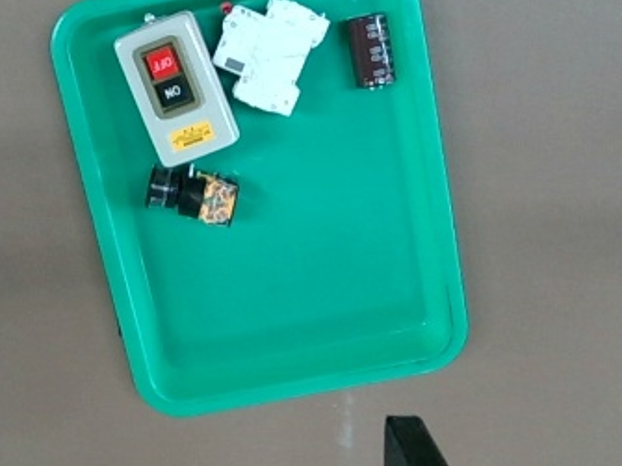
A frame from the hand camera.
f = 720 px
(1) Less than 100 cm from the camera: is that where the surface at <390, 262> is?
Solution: yes
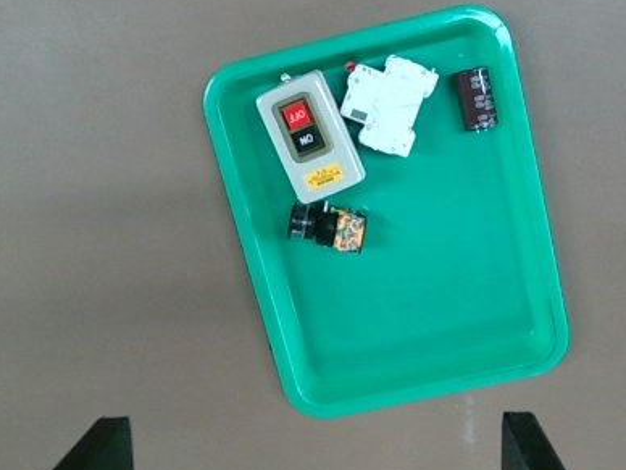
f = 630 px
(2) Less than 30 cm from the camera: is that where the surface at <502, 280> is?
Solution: no
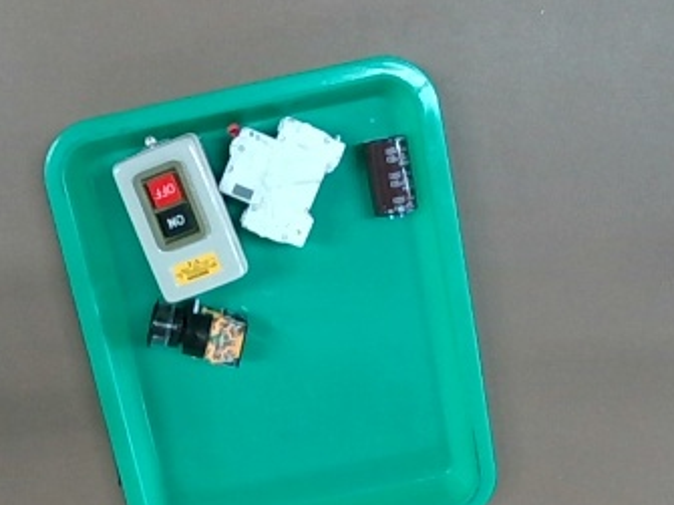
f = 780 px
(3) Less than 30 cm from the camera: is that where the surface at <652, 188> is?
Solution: no
